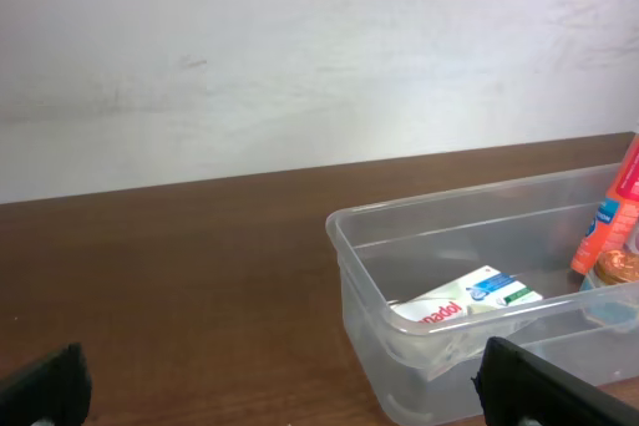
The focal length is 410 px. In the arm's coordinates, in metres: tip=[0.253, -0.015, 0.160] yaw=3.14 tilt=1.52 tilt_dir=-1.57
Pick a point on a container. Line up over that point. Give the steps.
Container: at (412, 242)
Going straight down, the gripper lands: below the picture
Offset right in the picture ≈ 0.094 m
Offset up in the picture ≈ 0.206 m
Picture right, in the arm's axes = (cos(yaw), sin(yaw)) = (cos(3.14), sin(3.14)) = (-1.000, 0.002)
Picture up, in the arm's axes = (-sin(yaw), cos(yaw)) = (-0.002, -1.000)
Move = offset right × picture right + offset up × picture up = 0.094 × (-1.000, 0.002) + 0.206 × (-0.002, -1.000) = (-0.094, -0.206) m
Target = tip + move = (0.253, -0.015) + (-0.094, -0.206) = (0.159, -0.221) m
Length of the move = √((-0.094)² + (-0.206)²) = 0.226 m
Already lined up (within 0.02 m)? 0.226 ≥ 0.02, so no
